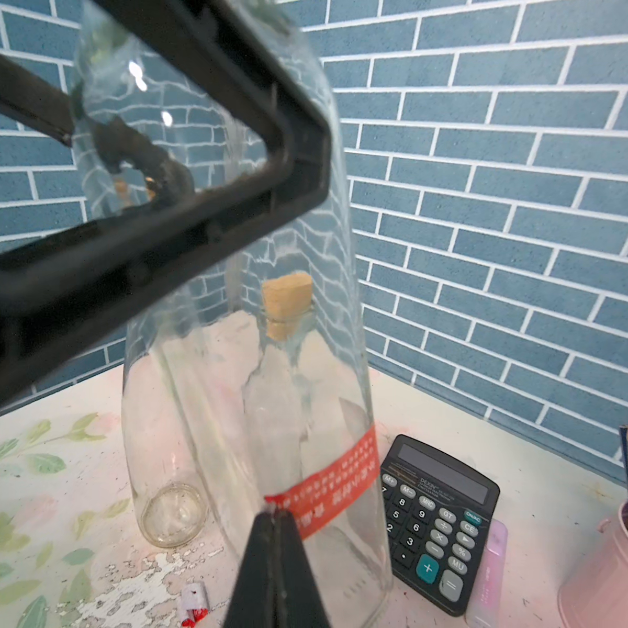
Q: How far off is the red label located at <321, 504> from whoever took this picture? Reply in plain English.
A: Close to 114 millimetres.
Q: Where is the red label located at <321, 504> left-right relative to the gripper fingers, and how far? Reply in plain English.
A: 17 millimetres to the right or so.
